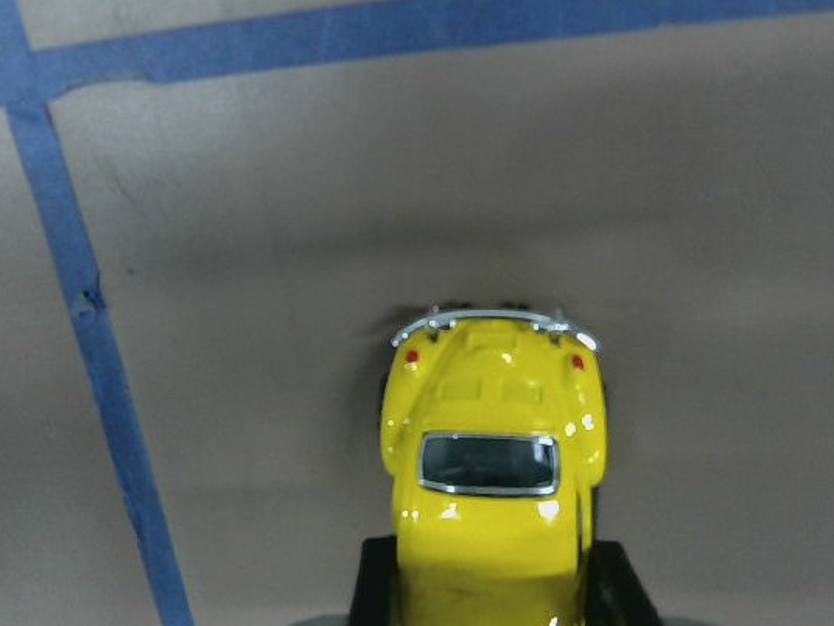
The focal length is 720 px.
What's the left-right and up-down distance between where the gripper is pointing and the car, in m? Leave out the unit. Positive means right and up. (-0.002, 0.035)
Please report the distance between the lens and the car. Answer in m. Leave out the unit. 0.133
